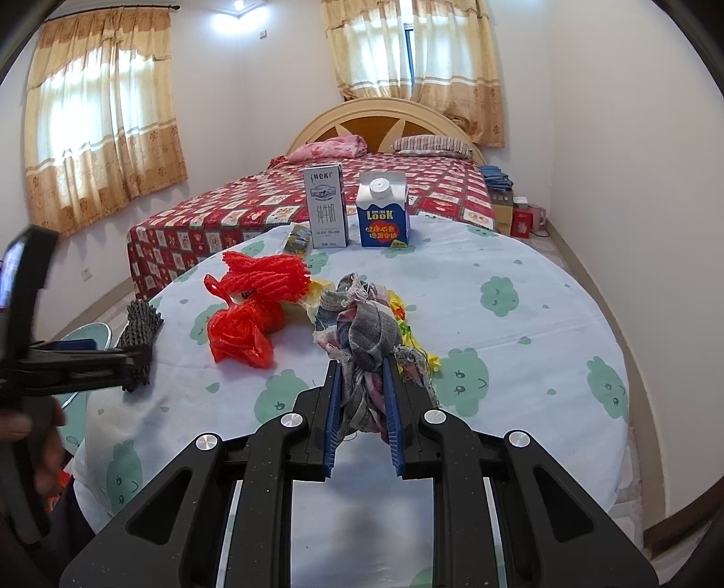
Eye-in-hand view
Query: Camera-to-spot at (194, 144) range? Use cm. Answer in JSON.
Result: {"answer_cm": 206.7}
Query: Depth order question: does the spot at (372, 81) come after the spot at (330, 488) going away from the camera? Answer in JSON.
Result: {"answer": true}
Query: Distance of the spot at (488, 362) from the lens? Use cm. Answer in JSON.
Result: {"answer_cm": 20.4}
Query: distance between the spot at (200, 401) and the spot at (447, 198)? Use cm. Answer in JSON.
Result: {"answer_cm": 72.5}
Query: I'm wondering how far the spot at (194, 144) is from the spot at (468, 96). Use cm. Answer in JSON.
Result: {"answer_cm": 253.6}
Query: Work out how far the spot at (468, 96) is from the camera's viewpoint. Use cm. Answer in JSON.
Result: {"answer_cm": 178.0}
